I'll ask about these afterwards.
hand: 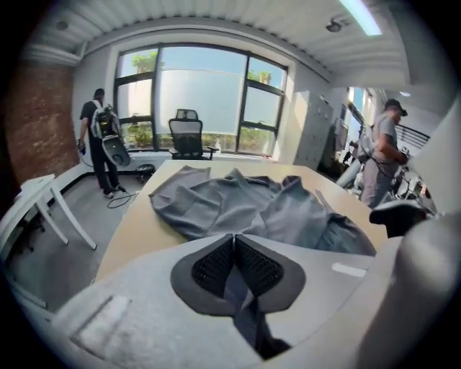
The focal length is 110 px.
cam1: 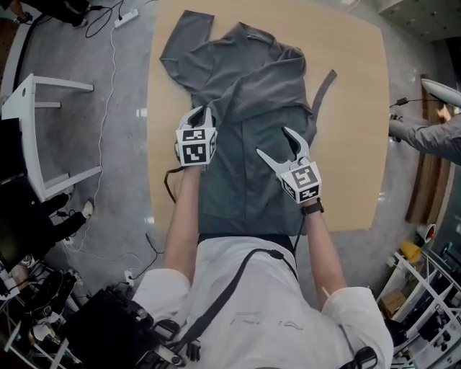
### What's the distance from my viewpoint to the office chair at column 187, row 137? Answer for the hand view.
1.45 metres

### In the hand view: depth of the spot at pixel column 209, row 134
2.07 metres

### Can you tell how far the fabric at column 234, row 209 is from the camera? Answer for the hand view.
0.24 metres

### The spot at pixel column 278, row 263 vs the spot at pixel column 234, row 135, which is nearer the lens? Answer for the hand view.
the spot at pixel column 278, row 263

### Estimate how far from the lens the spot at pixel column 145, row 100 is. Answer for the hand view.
1.42 metres

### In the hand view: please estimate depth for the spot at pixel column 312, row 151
1.86 metres

